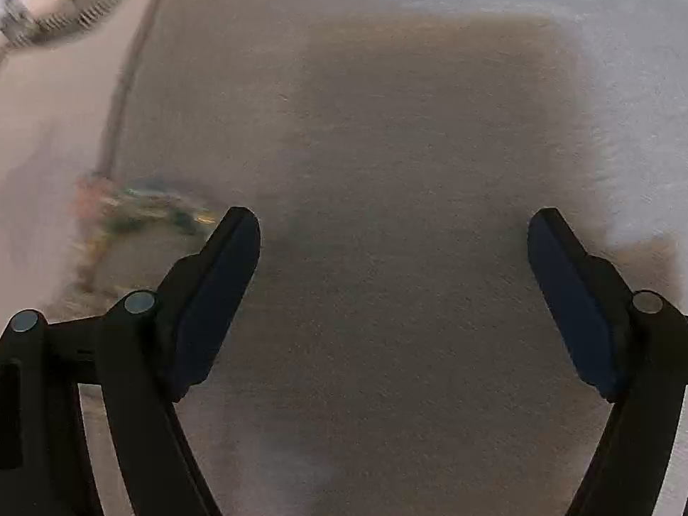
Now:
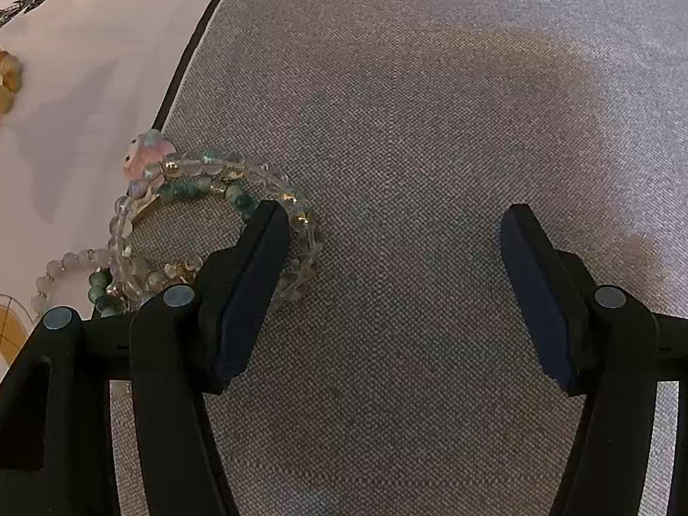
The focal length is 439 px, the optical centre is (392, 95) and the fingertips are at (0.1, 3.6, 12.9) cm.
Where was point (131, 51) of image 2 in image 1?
[75, 107]
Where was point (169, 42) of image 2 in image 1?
[106, 90]
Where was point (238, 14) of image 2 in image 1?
[168, 47]
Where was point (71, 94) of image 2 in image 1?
[29, 160]
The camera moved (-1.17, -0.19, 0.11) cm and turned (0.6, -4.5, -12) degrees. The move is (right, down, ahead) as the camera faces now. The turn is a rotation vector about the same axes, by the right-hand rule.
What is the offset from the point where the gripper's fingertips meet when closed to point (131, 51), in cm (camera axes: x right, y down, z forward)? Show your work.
Same point in image 1: (75, 107)
Lens distortion: too large to triangulate
Depth ≈ 17.1 cm
Right of the camera ≈ -11.7 cm
Down from the camera ≈ -2.0 cm
From the fingertips = (right, down, depth) - fingertips = (-11.7, -2.0, 17.1) - (0.1, 3.6, 12.9) = (-11.8, -5.6, 4.2) cm
Would closing now pinch that exact spot? no
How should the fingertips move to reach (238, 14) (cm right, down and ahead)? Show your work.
Same point in image 1: (168, 47)
Lens distortion: too large to triangulate
Depth ≈ 18.5 cm
Right of the camera ≈ -6.9 cm
Down from the camera ≈ -3.6 cm
From the fingertips = (right, down, depth) - fingertips = (-6.9, -3.6, 18.5) - (0.1, 3.6, 12.9) = (-7.0, -7.2, 5.6) cm
Would closing now pinch that exact spot? no
